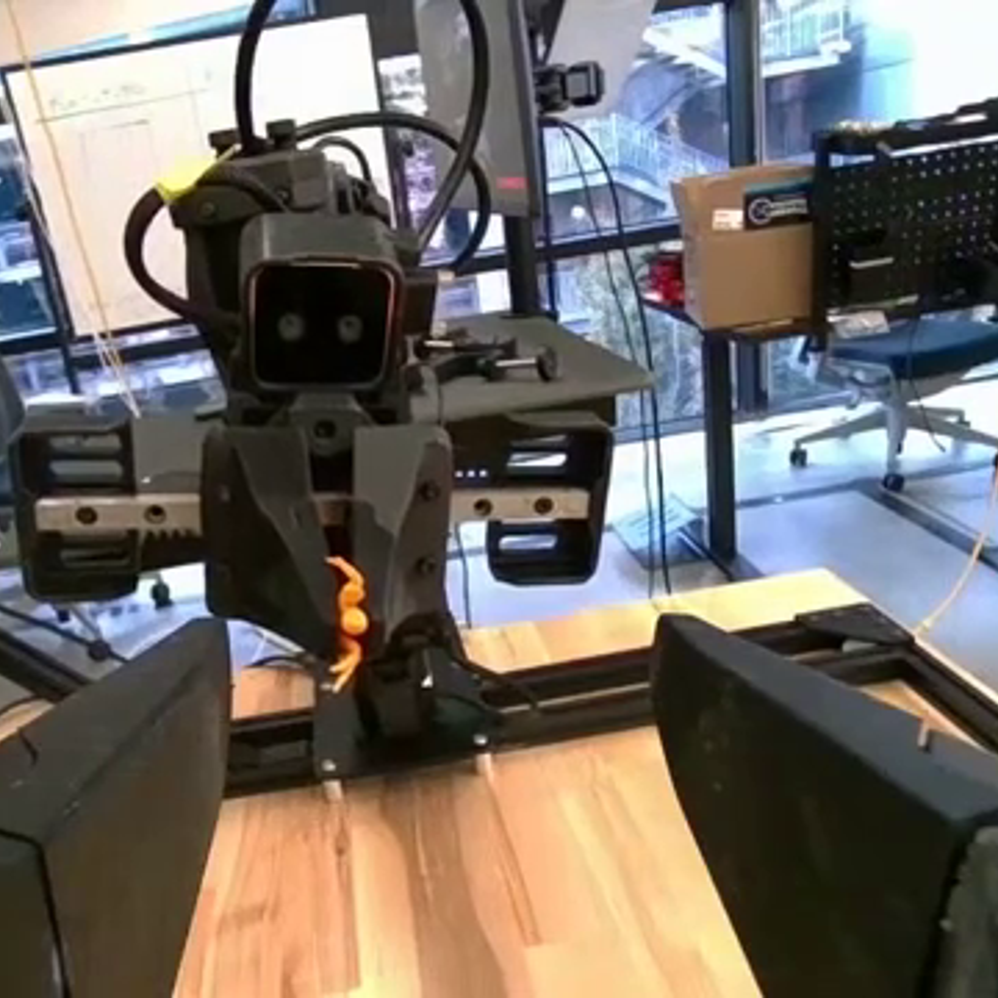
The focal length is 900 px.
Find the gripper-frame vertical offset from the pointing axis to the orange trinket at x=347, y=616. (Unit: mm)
down: 50 millimetres

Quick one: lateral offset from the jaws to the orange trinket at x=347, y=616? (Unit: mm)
left: 16 millimetres

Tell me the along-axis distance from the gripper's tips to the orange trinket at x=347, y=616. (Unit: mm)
103 millimetres

